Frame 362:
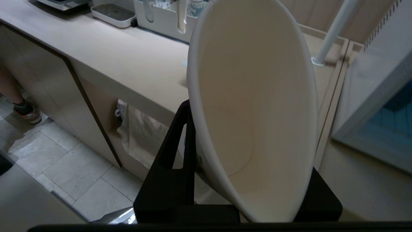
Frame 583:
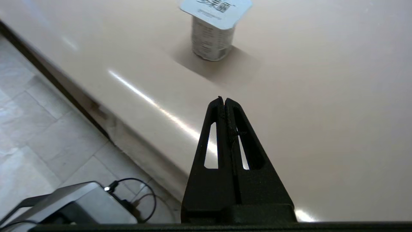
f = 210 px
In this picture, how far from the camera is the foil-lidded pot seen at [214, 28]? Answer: That's 23.7 centimeters.
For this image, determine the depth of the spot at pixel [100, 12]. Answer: Its depth is about 33.9 centimeters.
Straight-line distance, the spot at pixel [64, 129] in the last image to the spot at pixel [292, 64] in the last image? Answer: Roughly 134.1 centimeters.
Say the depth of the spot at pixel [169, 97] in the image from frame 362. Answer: Estimated at 58.1 centimeters.
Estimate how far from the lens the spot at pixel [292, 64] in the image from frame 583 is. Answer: It's 28.7 centimeters away.
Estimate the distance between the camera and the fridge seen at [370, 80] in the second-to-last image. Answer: Depth: 43.0 centimeters.
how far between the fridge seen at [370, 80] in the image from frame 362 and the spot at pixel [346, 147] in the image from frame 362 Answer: The distance is about 17.1 centimeters.
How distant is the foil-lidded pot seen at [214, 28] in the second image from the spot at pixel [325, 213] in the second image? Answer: 22.0 centimeters
